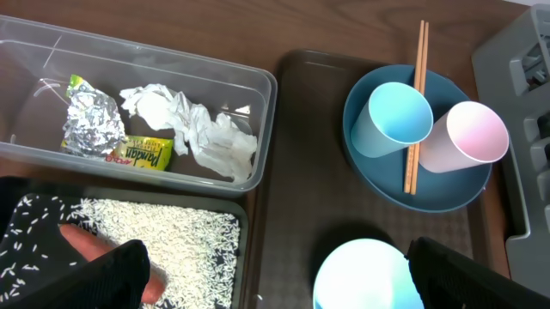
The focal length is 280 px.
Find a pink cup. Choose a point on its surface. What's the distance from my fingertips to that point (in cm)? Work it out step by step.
Where the fingertips would meet: pixel (274, 253), depth ≈ 9.5 cm
Pink cup: pixel (453, 151), depth ≈ 31.5 cm
Forward = object depth - fingertip depth = 31.5 - 9.5 = 22.0 cm
Right of the fingertips ≈ 20.1 cm
Down from the fingertips ≈ -3.8 cm
Total distance = √(forward² + right² + down²) = √(22.0² + 20.1² + (-3.8)²) = 30.0 cm
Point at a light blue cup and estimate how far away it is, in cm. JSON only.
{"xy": [392, 127], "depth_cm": 36.5}
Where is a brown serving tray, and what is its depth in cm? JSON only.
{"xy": [320, 210], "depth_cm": 35.1}
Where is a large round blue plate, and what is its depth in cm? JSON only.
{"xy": [448, 190], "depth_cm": 36.1}
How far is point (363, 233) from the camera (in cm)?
34.8
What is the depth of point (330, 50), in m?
0.44
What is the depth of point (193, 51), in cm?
40.5
